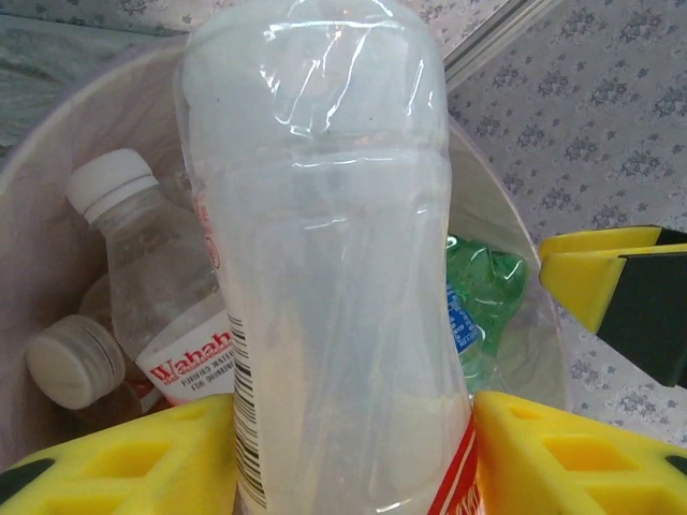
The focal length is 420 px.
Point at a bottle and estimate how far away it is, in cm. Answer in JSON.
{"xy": [313, 126], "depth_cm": 6.7}
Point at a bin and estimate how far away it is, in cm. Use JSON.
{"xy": [120, 107], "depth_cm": 15.3}
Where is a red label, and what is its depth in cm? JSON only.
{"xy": [456, 498], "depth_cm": 7.7}
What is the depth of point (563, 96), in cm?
66.4
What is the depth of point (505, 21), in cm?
68.8
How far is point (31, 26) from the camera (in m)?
0.416
